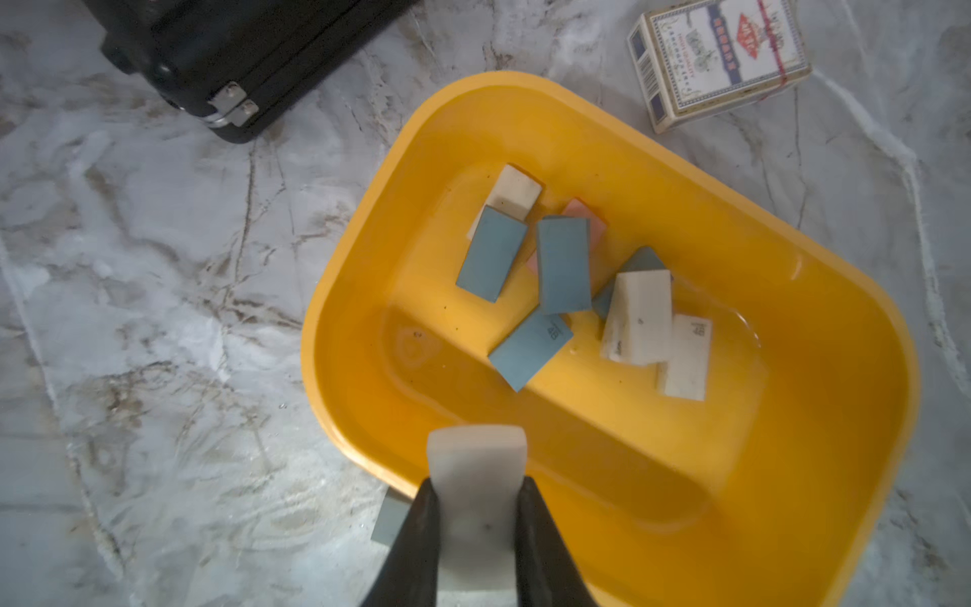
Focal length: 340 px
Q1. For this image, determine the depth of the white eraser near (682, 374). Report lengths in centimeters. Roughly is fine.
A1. Approx. 19 centimeters.

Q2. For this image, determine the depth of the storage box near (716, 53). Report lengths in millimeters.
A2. Approx. 192 millimeters.

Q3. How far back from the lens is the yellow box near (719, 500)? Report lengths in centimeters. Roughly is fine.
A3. Approx. 19 centimeters.

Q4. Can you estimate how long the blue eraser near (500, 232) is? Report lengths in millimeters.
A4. Approx. 42 millimeters.

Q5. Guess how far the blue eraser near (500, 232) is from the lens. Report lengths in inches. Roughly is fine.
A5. Approx. 7 inches.

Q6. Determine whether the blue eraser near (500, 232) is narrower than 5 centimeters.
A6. Yes.

